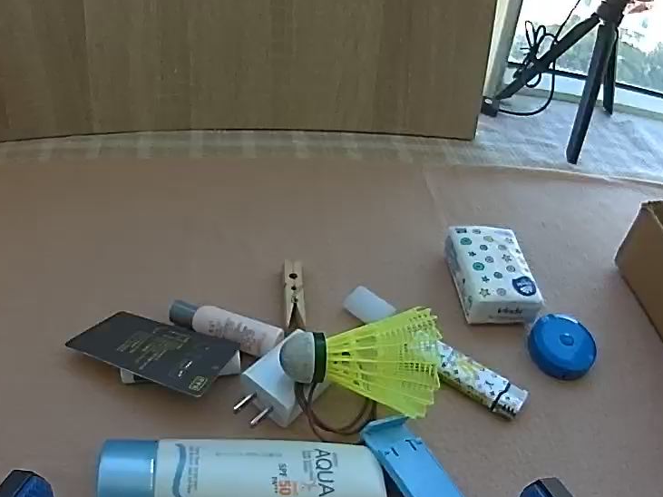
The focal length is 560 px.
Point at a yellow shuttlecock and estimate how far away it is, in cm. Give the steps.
Location: (386, 363)
Edge pixels: (305, 384), (438, 358)
Size in pixels = sqrt((438 - 305)^2 + (384 - 358)^2) = 136 px
True size ≈ 7.0 cm
Depth = focal length * true size / size in pixels = 560 * 7.0 / 136 = 28.8 cm
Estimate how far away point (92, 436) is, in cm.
29.7
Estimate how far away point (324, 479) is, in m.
0.265
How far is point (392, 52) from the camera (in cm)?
47.4
